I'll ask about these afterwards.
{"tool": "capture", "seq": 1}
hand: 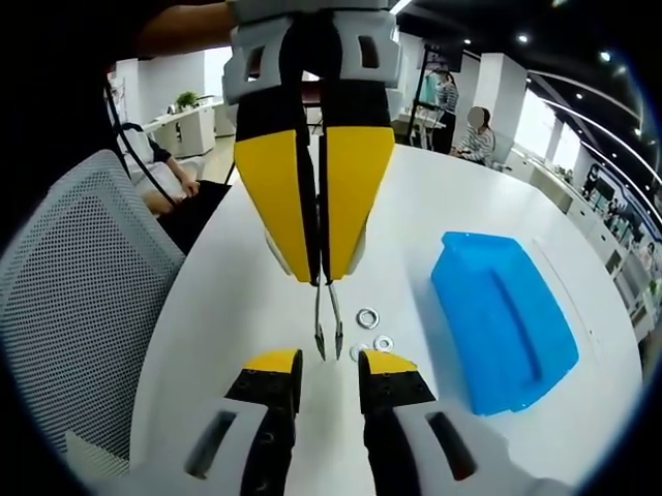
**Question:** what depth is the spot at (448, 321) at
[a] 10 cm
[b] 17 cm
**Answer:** b

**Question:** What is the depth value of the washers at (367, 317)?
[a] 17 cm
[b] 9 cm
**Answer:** a

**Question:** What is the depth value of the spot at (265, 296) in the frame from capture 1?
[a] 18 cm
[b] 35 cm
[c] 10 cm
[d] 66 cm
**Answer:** a

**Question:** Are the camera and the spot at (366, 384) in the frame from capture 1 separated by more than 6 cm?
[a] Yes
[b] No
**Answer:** a

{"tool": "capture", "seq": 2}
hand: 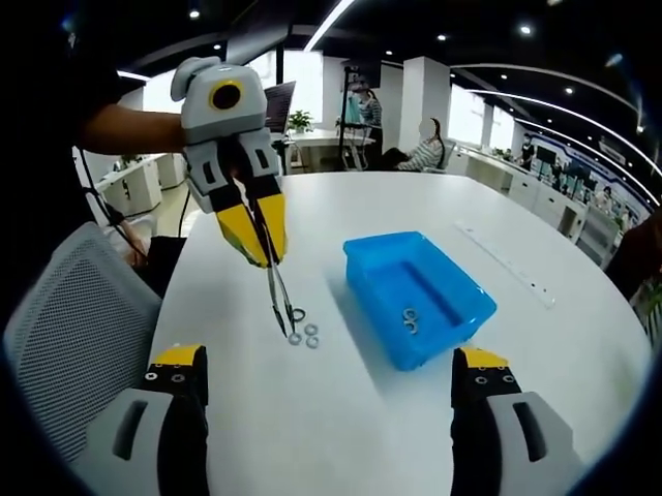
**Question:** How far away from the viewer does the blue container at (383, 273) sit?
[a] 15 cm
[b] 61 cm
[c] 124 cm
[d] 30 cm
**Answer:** d

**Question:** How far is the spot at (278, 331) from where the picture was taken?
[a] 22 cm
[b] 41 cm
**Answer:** a

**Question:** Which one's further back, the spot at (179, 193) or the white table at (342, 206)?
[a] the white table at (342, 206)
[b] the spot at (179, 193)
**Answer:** b

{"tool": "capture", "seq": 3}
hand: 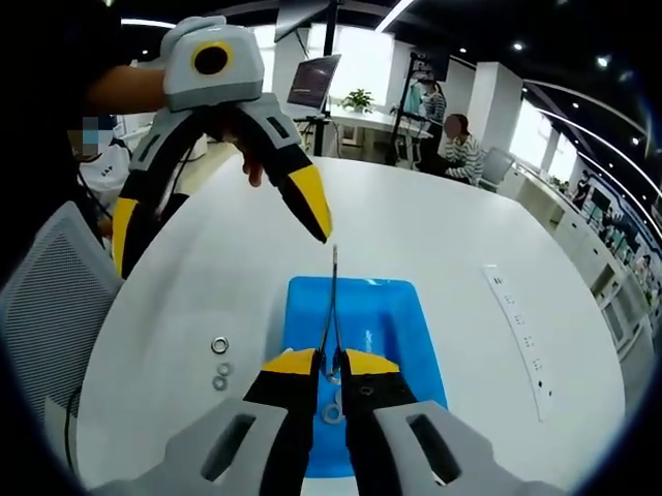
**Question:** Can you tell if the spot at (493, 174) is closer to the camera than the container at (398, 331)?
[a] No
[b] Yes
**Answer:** a

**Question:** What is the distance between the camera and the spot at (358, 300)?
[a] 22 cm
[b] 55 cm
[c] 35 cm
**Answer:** a

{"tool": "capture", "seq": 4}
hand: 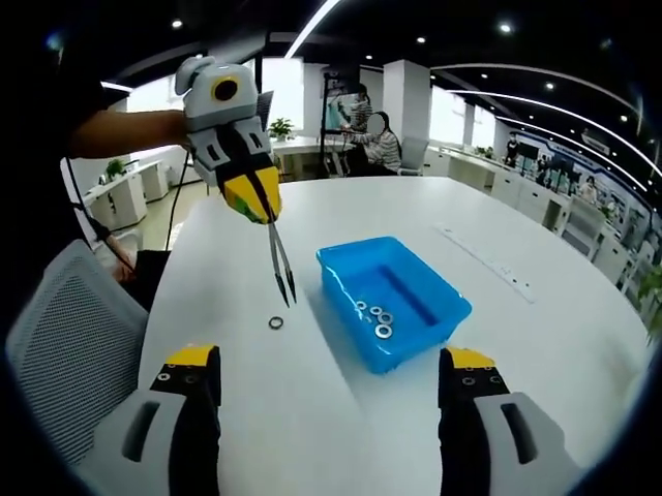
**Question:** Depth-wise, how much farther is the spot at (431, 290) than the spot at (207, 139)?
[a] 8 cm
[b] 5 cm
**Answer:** a

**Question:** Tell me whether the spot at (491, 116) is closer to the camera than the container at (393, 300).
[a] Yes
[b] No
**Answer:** b

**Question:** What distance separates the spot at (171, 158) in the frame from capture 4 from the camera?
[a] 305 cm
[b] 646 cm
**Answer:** a

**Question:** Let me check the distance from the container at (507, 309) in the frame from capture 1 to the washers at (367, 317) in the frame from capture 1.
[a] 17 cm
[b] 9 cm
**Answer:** a

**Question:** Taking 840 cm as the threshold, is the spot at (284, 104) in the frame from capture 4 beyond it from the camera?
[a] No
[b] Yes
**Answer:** a

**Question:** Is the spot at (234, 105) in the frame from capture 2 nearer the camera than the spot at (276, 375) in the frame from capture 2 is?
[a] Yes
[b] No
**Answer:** a

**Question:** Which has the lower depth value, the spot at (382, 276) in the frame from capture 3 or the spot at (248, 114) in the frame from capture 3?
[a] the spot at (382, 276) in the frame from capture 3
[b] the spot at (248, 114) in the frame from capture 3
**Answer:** b

